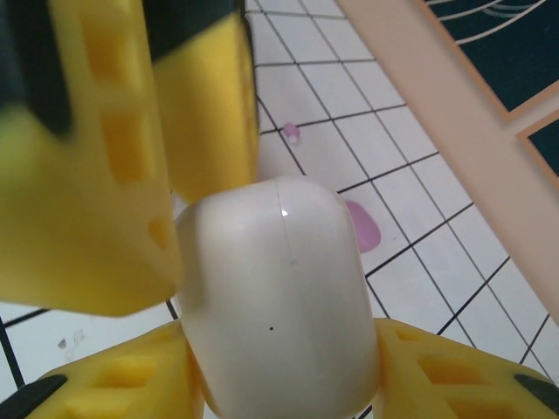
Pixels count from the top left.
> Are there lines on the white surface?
Yes, dark lines form a grid on it.
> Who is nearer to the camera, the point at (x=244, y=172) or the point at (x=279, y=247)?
The point at (x=279, y=247)
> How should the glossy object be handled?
Grip it gently and avoid scratching it.
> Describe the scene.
Yellow and black gripper fingers surround a glossy, rounded white object. Behind it is a white surface with a grid of dark lines and a couple of pink spots. A pale peach strip and dark green areas are in the upper right.
